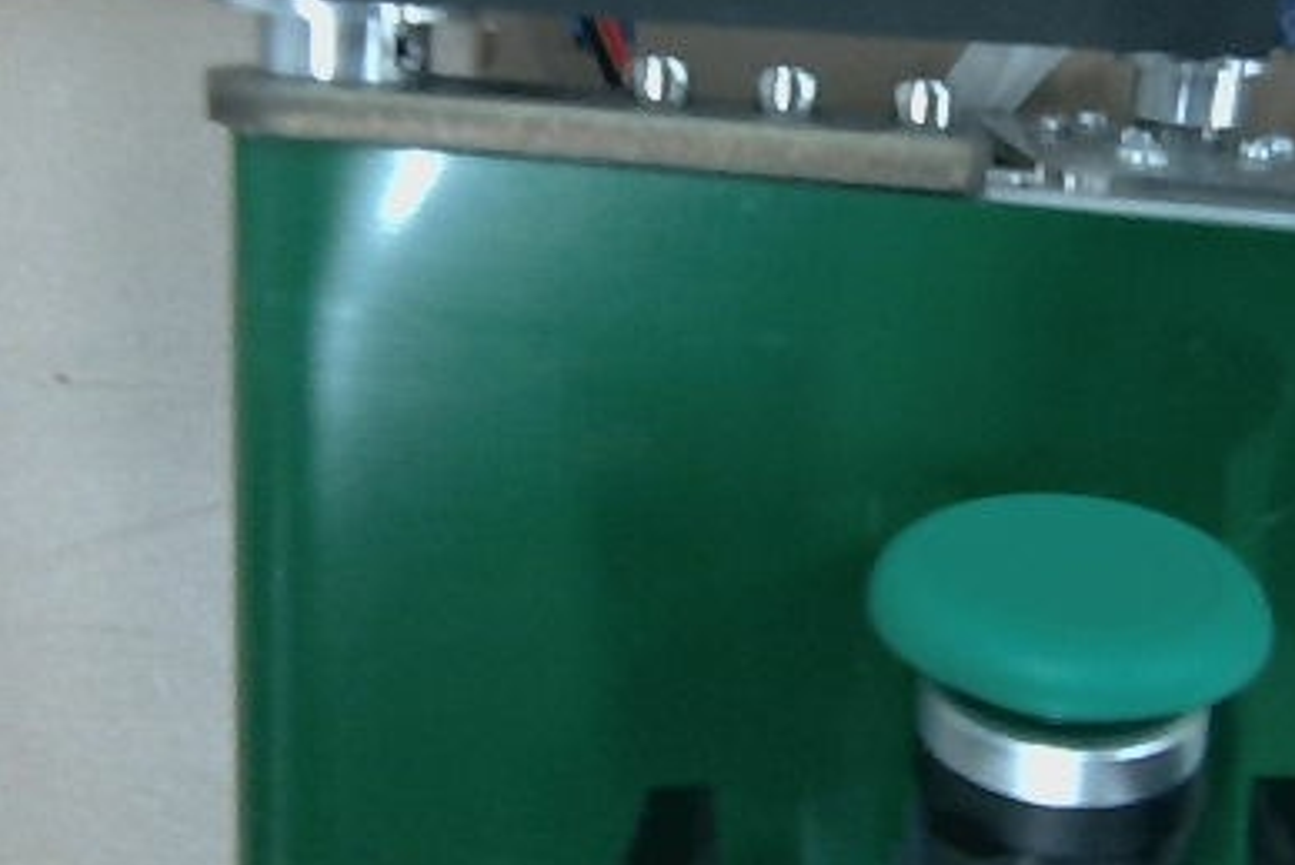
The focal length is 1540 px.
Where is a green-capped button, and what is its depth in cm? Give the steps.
Position in the image: (1066, 619)
Opposite edges: (869, 609), (1269, 609)
Size in the image = 1269 − 869 = 400 px
True size ≈ 4.0 cm
Depth = focal length × true size ÷ size in the image = 1540 × 4.0 ÷ 400 = 15.4 cm
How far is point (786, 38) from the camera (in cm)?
23.4
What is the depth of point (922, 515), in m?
0.177
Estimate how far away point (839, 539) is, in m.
0.176
